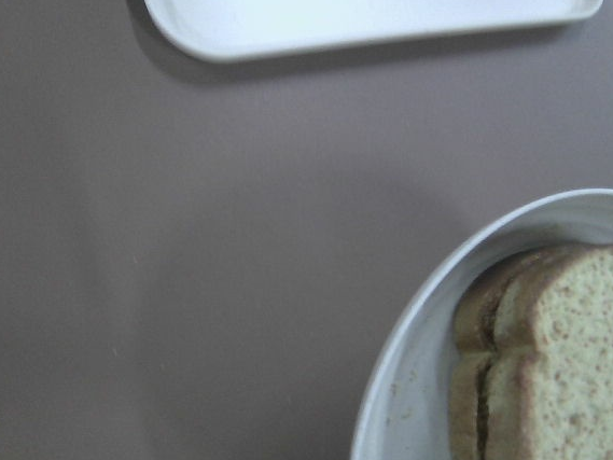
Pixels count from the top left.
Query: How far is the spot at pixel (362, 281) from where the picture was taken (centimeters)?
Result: The depth is 26 centimeters.
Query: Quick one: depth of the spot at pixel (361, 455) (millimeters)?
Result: Around 161 millimeters.
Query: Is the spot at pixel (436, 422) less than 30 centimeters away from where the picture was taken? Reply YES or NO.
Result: YES
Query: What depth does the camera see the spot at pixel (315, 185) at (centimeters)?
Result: It's 25 centimeters away.
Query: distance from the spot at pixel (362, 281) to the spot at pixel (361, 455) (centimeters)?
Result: I get 11 centimeters.
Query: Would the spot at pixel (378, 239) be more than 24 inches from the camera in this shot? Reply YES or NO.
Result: NO
